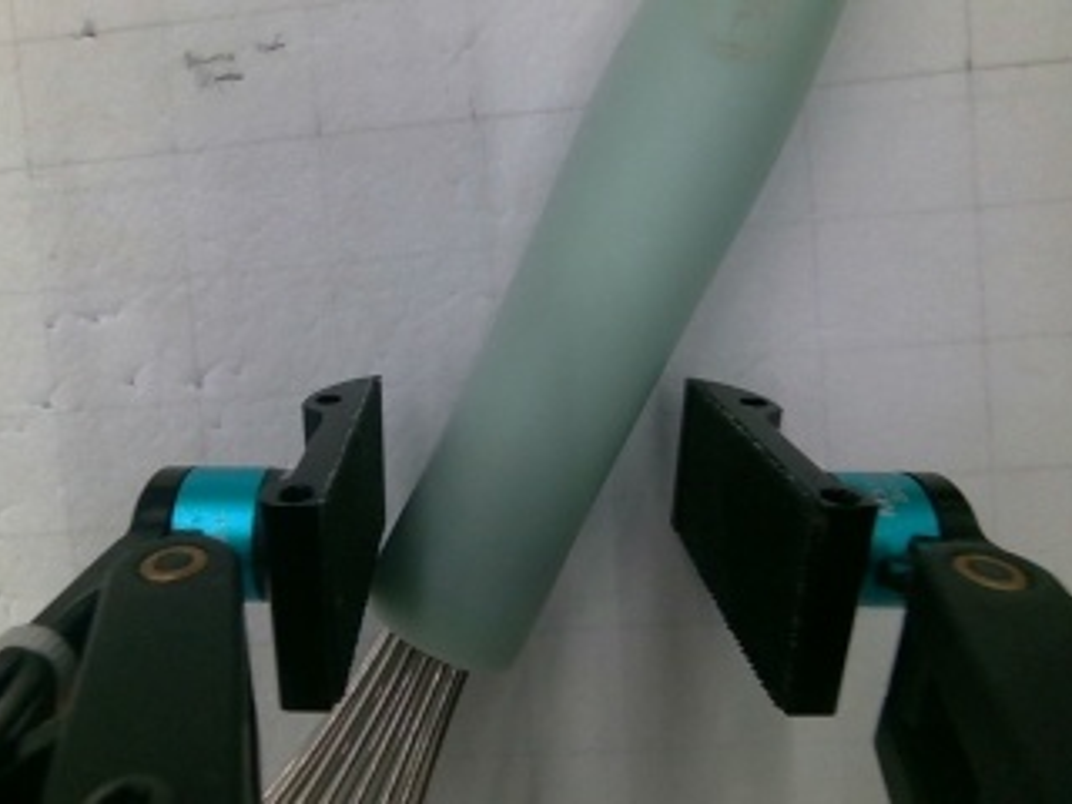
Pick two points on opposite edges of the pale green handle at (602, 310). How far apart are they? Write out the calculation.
Physical size ~ 2.0 cm
Edges: (522, 270), (672, 345)
Size in pixels = sqrt((672 - 522)**2 + (345 - 270)**2) = 168 px
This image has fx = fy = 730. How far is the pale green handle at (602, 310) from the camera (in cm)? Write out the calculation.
Distance from the camera = focal length * physical size / size in pixels = 730 * 2.0 / 168 = 8.7 cm
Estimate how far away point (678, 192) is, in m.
0.090
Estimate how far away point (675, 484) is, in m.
0.109
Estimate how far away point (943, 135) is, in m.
0.105
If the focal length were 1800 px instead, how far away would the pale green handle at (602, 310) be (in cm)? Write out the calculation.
Distance from the camera = focal length * physical size / size in pixels = 1800 * 2.0 / 168 = 21.4 cm
